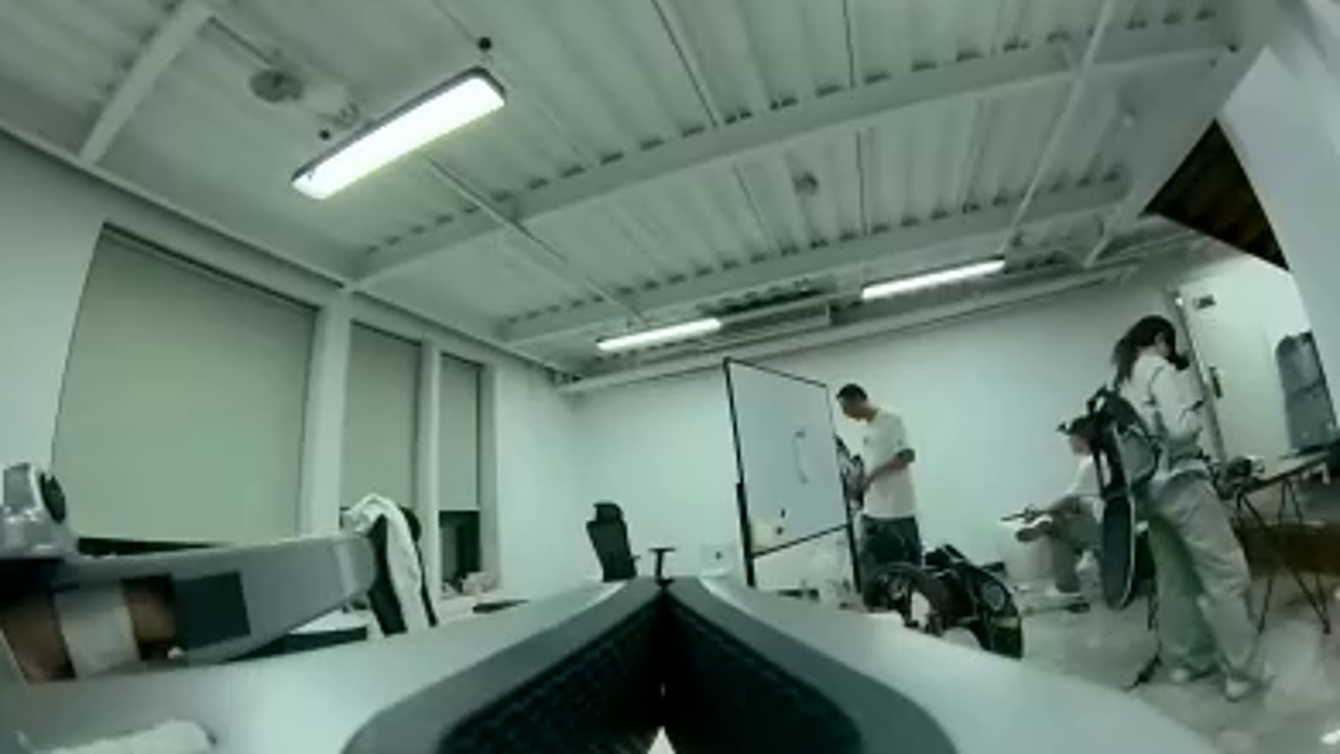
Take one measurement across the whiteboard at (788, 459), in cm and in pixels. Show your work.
True span: about 82.6 cm
Edges: (779, 376), (797, 540)
Span in the image = sqrt((797 - 779)^2 + (540 - 376)^2) = 165 px
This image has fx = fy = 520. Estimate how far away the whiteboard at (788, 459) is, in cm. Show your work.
Distance = focal length * true span / span in the image = 520 * 82.6 / 165 = 260.3 cm
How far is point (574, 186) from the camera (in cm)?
274.9
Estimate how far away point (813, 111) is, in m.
2.36
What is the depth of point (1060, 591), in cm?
299.0
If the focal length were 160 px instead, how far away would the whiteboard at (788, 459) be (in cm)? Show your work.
Distance = focal length * true span / span in the image = 160 * 82.6 / 165 = 80.1 cm
